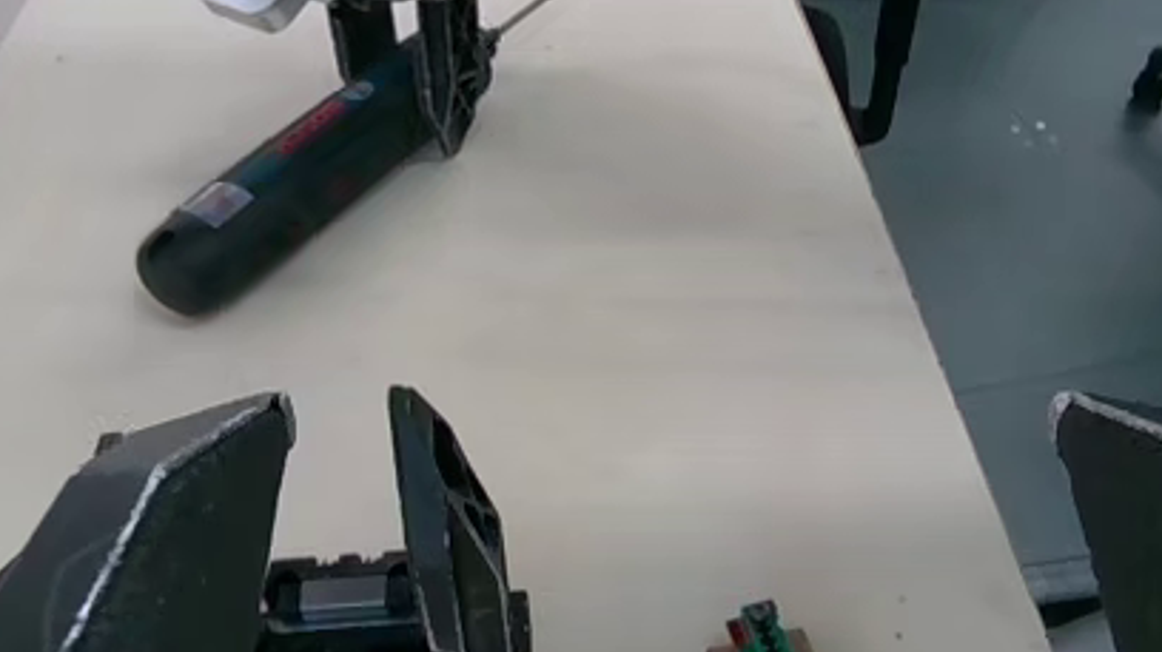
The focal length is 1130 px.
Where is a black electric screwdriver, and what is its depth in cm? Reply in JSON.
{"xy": [226, 237], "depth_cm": 38.6}
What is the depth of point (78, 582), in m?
0.065
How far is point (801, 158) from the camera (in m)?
0.451
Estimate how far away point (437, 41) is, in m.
0.422
